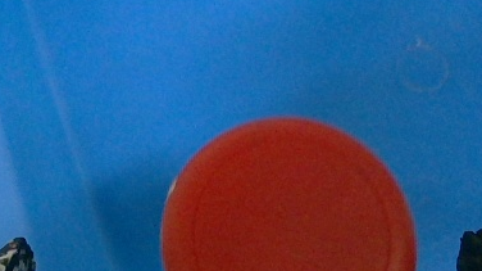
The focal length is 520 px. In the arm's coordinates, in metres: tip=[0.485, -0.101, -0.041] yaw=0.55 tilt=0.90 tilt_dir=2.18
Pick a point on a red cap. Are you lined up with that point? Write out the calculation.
Red cap: pixel (287, 240)
Where the gripper would land, going straight down: (251, 248)
Gap right in the image ≈ 0.006 m
Gap up in the image ≈ -0.002 m
Image right, in the arm's axes = (cos(yaw), sin(yaw)) = (cos(0.55), sin(0.55)) = (0.853, 0.523)
Image up, in the arm's axes = (-sin(yaw), cos(yaw)) = (-0.523, 0.853)
Move = gap right * image right + gap up * image up = 0.006 * (0.853, 0.523) + (-0.002) * (-0.523, 0.853) = (0.006, 0.001) m
New position = tip + move = (0.485, -0.101) + (0.006, 0.001) = (0.491, -0.100) m
Distance to move = sqrt(0.006^2 + 0.001^2) = 0.006 m
Lined up (within 0.02 m)? 0.006 < 0.02, so yes
